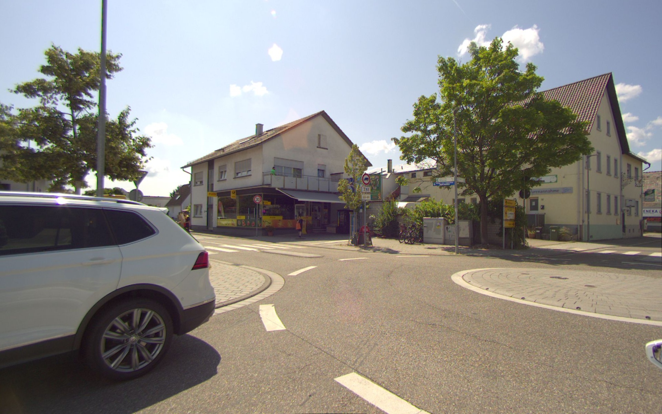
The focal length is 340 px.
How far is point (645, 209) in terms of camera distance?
51679 millimetres

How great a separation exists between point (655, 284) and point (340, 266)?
718cm

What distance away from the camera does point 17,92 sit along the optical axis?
277 inches

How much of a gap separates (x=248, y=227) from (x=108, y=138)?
2071 cm

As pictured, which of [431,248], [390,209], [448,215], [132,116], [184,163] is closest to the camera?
[132,116]

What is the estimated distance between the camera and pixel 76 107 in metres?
7.71

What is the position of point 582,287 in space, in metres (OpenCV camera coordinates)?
(4.88, 1.47, 6.64)

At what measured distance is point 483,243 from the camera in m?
17.8

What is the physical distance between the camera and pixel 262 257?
12.3 meters

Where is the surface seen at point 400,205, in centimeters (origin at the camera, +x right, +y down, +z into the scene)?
(485, -28, 2446)

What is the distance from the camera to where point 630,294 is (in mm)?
6120

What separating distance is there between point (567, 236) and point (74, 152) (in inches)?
1174

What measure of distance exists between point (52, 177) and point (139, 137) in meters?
2.15

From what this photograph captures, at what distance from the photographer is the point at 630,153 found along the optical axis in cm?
3380

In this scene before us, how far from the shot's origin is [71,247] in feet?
9.61

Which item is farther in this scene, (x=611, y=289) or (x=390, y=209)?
(x=390, y=209)

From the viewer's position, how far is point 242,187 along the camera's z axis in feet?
91.2

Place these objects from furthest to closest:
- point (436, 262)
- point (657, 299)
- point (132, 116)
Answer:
1. point (436, 262)
2. point (132, 116)
3. point (657, 299)

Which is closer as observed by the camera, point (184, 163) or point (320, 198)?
point (320, 198)

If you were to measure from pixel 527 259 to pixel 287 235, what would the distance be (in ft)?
52.2

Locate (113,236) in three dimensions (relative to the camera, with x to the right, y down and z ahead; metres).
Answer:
(-2.10, 0.25, 3.26)

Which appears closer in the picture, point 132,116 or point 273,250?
point 132,116

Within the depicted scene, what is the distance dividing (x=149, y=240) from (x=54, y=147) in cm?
639
